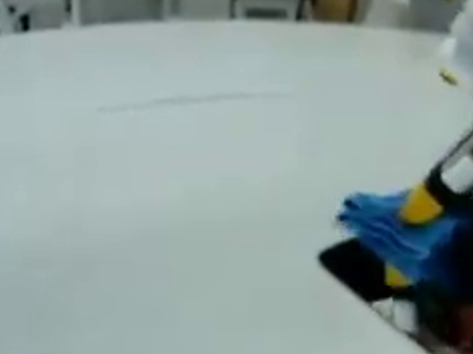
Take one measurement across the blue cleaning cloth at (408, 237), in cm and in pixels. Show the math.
Actual size ≈ 10.8 cm
Opposite edges: (341, 209), (450, 254)
Size in the image = √((450 − 341)² + (254 − 209)²) = 118 px
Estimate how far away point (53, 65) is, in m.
0.707
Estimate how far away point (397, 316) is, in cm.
29.7
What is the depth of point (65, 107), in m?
0.543
